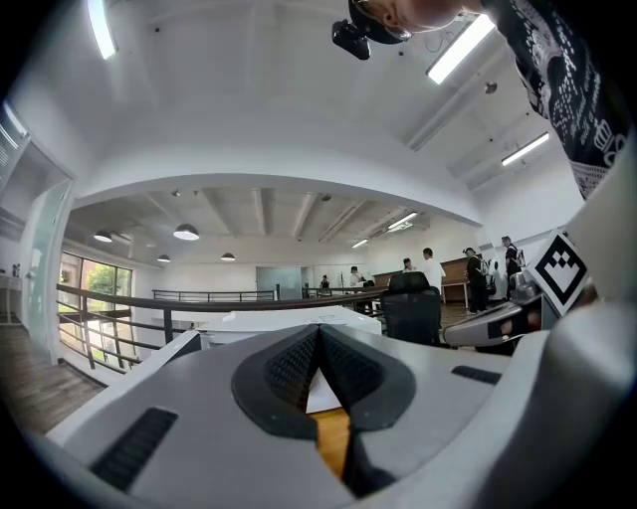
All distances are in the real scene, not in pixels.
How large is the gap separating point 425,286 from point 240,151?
2.18m

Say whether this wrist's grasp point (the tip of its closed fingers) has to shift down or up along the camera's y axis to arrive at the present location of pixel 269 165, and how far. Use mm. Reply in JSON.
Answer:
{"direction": "up", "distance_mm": 918}

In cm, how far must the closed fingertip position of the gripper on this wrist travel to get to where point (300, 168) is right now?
163.3

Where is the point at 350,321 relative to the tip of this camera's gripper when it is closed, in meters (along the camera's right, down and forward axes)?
(0.074, 0.122, 0.239)

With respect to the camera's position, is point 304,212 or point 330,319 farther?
point 304,212

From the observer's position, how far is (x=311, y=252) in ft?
19.00

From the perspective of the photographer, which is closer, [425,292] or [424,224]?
[425,292]

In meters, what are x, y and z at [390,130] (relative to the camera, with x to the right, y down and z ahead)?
(1.328, -2.211, 2.132)

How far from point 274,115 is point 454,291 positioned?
20.364ft

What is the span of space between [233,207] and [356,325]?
4.80m

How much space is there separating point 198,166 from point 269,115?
3.791ft

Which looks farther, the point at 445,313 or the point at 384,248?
the point at 384,248

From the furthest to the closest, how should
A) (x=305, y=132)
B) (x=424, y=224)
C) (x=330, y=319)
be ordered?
1. (x=424, y=224)
2. (x=305, y=132)
3. (x=330, y=319)

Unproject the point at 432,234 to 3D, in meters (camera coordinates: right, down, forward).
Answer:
(3.974, -0.604, 4.441)

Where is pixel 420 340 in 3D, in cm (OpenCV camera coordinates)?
(84.5, 73.6, 98.4)

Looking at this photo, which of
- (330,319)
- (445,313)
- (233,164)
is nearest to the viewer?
(330,319)

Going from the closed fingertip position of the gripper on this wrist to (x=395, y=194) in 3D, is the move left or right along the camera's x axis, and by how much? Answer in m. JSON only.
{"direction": "right", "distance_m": 1.023}

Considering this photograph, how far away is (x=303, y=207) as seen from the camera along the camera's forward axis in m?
4.60

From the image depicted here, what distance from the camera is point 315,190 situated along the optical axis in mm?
1610

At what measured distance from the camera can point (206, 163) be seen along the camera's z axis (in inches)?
45.34

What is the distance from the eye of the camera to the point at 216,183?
4.131 feet

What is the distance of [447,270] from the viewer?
3.84 meters

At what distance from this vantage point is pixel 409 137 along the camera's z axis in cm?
221.5

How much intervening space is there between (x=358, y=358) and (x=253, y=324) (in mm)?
352

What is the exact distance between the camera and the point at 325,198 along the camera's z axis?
10.119 ft

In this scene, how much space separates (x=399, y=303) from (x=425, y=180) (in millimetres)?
2350

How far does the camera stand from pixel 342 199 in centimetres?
421.9
